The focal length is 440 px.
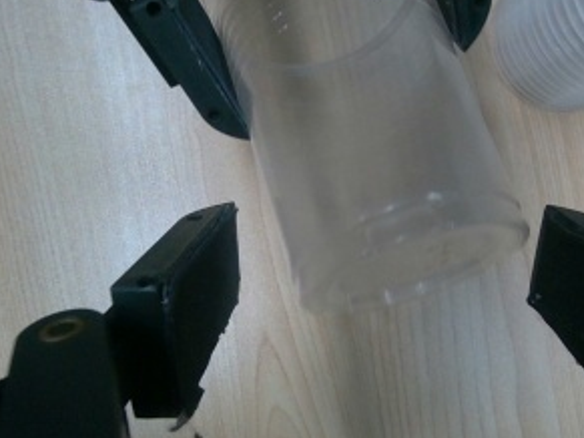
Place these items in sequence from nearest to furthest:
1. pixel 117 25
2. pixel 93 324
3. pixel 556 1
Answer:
pixel 93 324
pixel 556 1
pixel 117 25

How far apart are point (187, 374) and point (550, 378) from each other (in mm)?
193

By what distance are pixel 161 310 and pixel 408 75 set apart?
7.6cm

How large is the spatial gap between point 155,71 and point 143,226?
0.218 feet

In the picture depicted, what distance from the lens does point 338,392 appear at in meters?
0.20

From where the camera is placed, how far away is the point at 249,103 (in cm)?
11.2

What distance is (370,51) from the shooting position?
0.335 ft

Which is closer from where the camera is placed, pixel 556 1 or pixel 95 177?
pixel 556 1

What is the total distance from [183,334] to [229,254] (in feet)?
0.09

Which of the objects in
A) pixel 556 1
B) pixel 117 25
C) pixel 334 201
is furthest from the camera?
pixel 117 25

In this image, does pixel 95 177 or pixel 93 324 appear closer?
pixel 93 324

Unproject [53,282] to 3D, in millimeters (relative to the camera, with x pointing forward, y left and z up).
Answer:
(196, 99, -27)

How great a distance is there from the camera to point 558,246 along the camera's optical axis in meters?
0.08

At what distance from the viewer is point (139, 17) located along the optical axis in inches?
3.64

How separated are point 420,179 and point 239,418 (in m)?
0.15

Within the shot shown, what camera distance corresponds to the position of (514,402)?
0.20 m

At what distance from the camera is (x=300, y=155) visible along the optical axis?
106 mm

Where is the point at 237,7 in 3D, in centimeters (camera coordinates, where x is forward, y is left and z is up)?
(11.2, 1.3, 5.4)

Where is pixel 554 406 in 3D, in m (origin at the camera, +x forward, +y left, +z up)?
(0.198, -0.127, -0.091)

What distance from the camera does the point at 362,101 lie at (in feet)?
0.34

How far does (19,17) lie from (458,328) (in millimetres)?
233

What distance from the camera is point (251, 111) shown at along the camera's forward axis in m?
0.11
